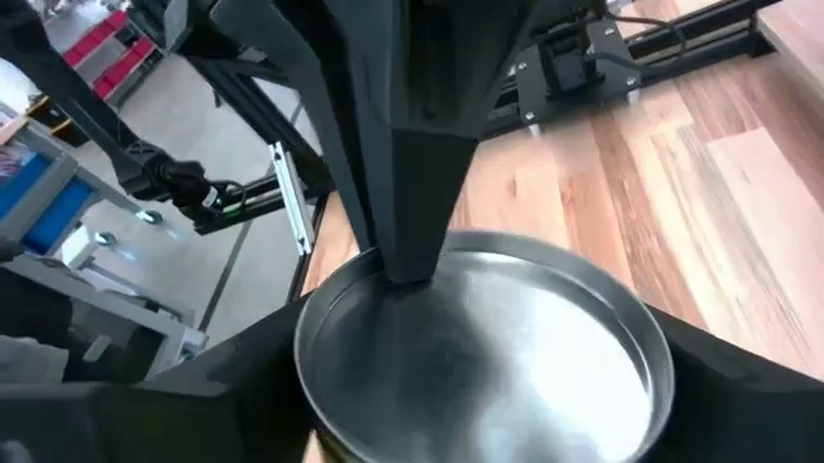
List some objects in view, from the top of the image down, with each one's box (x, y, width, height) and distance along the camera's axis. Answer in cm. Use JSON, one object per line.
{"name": "gray metal cart", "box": [0, 118, 207, 258], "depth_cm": 201.2}
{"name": "blue storage bin", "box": [0, 154, 94, 101], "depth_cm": 207.7}

